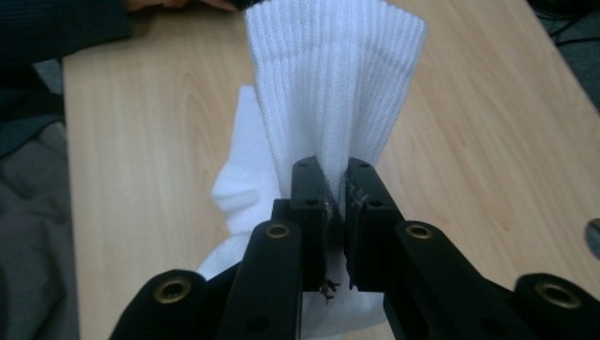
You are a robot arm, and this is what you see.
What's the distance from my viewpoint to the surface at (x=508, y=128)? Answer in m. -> 0.362
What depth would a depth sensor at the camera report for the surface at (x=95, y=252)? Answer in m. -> 0.276
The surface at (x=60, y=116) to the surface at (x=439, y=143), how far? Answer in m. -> 0.426
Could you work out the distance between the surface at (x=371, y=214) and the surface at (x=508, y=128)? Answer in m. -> 0.371
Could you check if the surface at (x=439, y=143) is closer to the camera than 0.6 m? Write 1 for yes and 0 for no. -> 1
